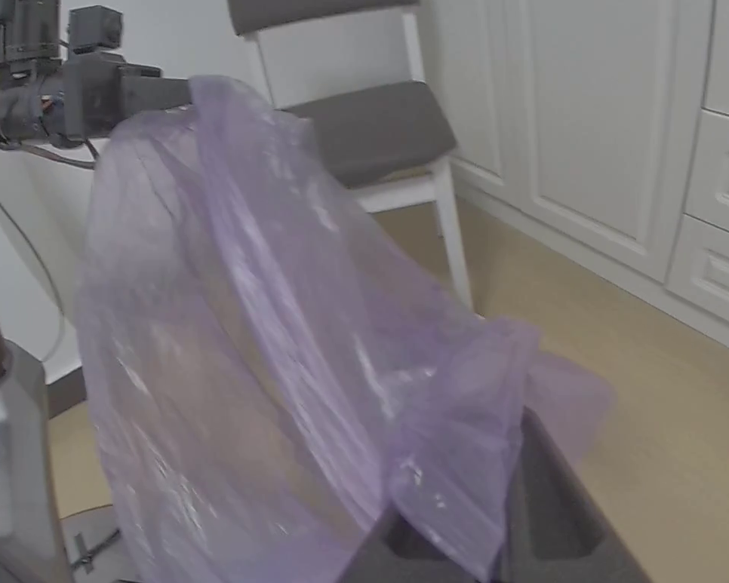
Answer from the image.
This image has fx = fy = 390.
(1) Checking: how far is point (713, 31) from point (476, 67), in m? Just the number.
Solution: 0.524
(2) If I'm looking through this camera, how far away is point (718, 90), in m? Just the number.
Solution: 0.321
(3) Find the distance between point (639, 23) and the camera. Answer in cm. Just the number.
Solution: 36.5
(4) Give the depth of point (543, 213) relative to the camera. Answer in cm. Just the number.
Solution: 81.0
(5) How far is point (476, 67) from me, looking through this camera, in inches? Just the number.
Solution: 29.0
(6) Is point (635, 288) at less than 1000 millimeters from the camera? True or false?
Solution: True.
